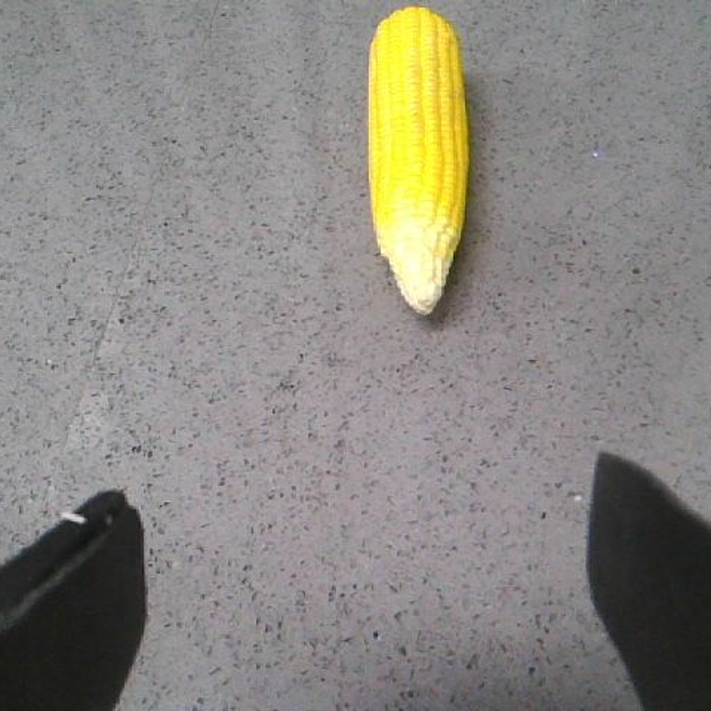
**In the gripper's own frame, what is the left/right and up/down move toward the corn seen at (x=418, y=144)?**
right: 2 centimetres, up: 4 centimetres

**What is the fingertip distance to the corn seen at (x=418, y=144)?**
24 centimetres

